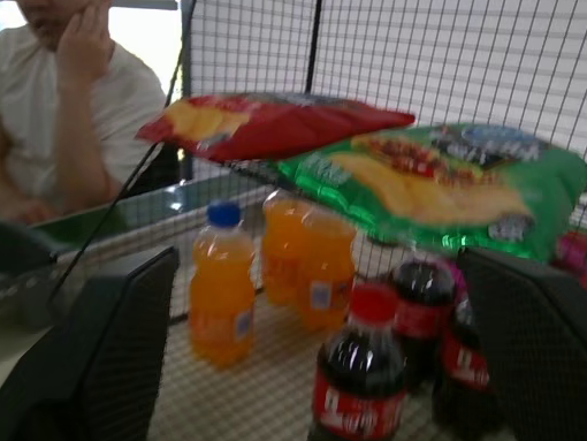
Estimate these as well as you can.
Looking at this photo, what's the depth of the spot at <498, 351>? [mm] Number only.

85

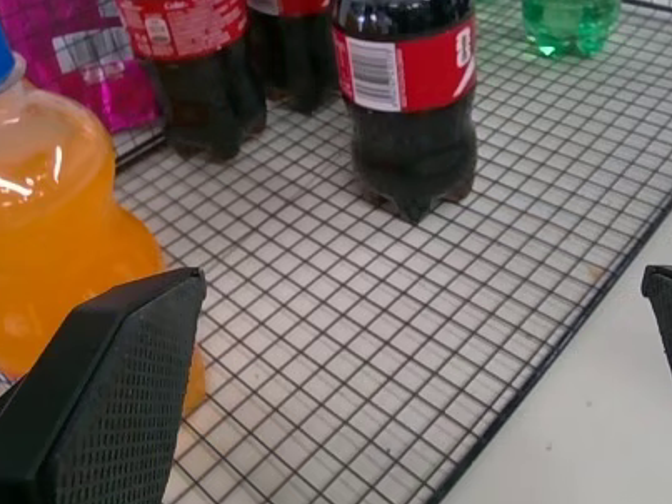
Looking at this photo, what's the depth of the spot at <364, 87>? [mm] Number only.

272

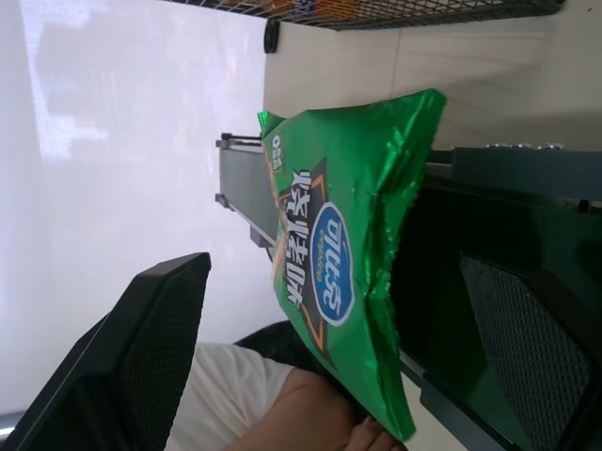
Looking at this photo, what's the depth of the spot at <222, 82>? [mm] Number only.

818

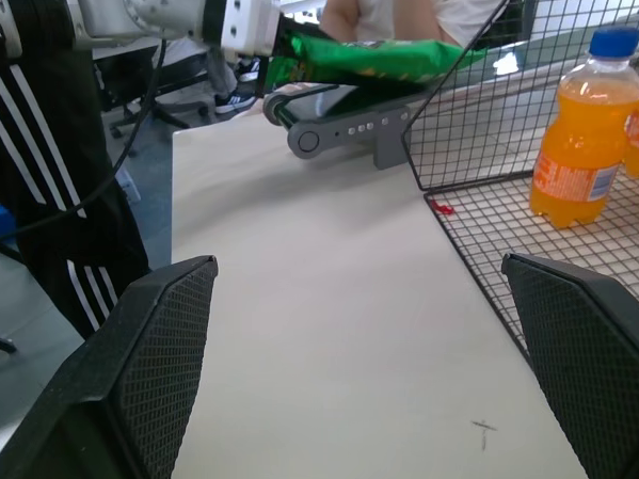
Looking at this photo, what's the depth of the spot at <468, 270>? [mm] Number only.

347

